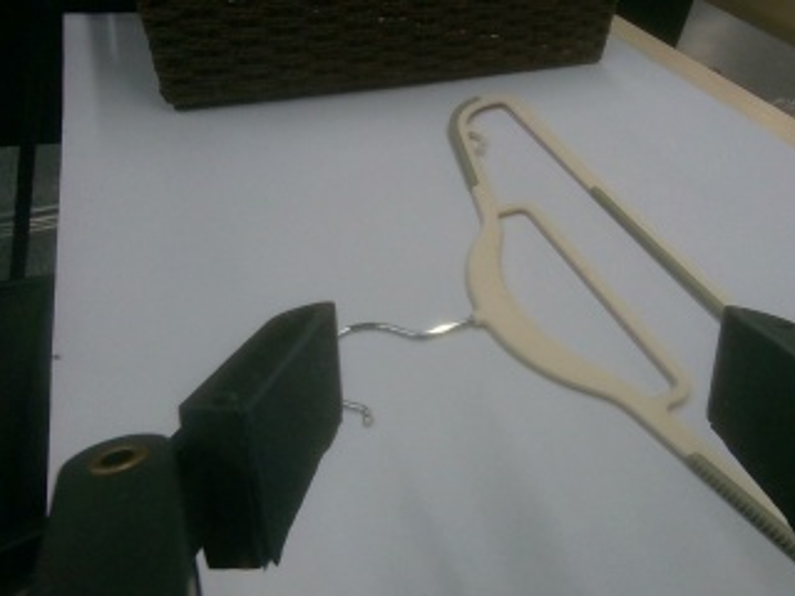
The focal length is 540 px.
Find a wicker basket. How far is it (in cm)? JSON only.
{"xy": [242, 50], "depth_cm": 36.9}
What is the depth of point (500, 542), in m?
0.190
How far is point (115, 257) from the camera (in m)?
0.272
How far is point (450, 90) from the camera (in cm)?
44.0
